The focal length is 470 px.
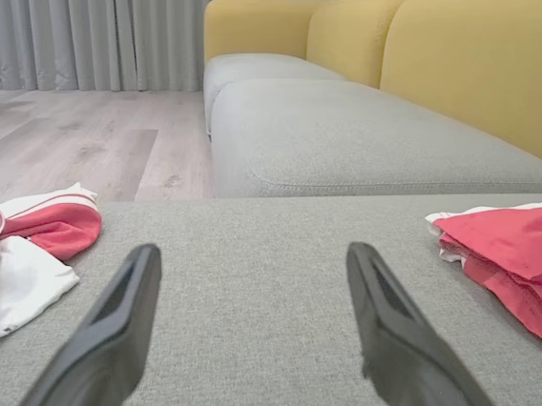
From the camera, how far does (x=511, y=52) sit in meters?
1.021

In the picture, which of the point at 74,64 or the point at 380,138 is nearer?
the point at 380,138

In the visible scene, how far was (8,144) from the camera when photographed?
83.87 inches

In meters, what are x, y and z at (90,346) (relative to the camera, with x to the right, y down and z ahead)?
(-0.030, 0.024, 0.074)

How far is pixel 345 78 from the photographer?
1.982 metres

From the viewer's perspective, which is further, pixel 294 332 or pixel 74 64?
pixel 74 64

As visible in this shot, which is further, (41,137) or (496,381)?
(41,137)

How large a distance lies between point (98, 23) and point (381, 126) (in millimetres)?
3285

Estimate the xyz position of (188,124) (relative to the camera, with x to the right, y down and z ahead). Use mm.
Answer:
(-462, -440, 2606)

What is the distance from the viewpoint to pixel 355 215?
0.461 m

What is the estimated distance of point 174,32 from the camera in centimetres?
365.2

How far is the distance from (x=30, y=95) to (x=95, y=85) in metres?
0.529

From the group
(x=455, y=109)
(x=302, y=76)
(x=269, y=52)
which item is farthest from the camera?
(x=269, y=52)

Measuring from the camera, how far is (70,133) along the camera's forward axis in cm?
234.4

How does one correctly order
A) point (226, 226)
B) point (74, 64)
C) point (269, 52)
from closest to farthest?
1. point (226, 226)
2. point (269, 52)
3. point (74, 64)

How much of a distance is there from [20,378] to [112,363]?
21.3cm

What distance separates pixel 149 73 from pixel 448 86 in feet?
9.639

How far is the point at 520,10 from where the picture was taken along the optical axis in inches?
39.68

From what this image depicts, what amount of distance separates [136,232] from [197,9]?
3.570 meters

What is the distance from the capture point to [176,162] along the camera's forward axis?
76.13 inches

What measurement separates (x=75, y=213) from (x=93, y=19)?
363.0 cm

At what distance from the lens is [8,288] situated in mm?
295

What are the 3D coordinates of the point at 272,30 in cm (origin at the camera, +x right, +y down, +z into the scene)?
(0.7, -104.6, 287.1)
